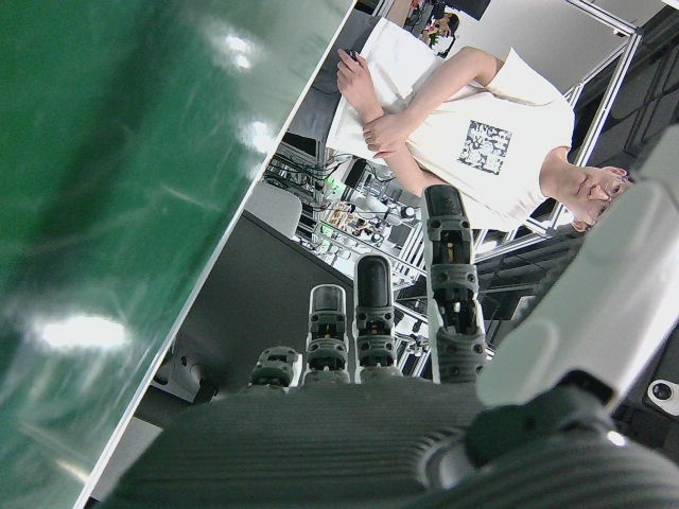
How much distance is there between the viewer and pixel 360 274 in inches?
9.36

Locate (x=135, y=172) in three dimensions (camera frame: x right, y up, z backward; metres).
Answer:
(-0.052, 0.022, -0.125)

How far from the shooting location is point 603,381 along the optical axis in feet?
0.238

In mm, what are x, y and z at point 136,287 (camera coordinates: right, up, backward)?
(-68, -10, -164)

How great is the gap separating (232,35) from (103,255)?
2.79 inches

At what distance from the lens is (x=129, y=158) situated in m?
0.119

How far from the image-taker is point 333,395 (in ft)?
0.340

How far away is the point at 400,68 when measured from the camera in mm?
1266

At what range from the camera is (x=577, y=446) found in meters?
0.066

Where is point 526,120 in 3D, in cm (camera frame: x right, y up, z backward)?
(49.3, 36.6, -130.5)

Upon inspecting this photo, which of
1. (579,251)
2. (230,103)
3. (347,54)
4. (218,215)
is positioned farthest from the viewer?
(347,54)

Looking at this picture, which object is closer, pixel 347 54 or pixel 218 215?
pixel 218 215

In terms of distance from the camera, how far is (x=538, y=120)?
130.7cm

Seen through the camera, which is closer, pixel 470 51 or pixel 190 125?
pixel 190 125

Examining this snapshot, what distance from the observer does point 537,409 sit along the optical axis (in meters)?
0.072

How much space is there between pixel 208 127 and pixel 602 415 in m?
0.133

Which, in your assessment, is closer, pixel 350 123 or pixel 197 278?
pixel 197 278

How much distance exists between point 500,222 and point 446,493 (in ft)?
4.609

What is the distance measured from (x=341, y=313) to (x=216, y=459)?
0.144m

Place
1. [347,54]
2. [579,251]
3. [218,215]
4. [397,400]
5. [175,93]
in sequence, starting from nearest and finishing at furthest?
[579,251]
[397,400]
[175,93]
[218,215]
[347,54]

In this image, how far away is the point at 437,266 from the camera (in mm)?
189

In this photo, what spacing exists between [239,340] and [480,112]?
998mm

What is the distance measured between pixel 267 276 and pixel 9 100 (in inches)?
16.67
